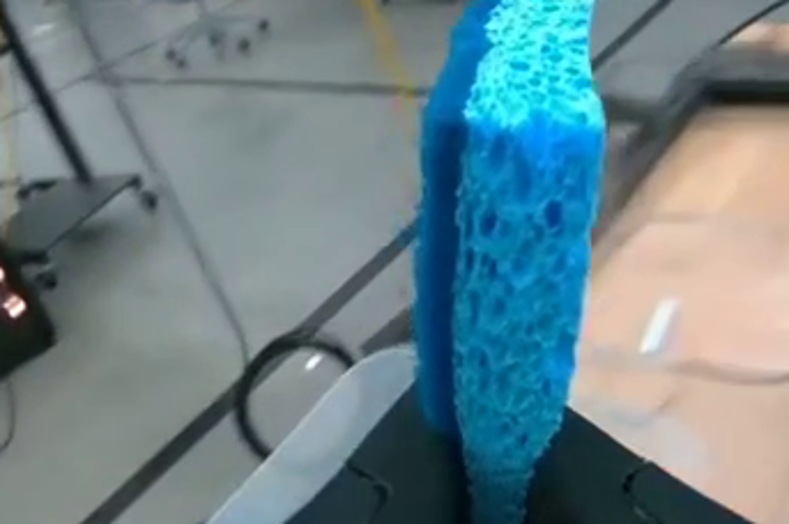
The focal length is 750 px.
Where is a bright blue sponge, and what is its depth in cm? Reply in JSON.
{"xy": [516, 207], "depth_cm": 6.9}
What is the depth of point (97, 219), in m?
3.004
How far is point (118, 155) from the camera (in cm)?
350.7
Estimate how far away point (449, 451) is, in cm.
7.9
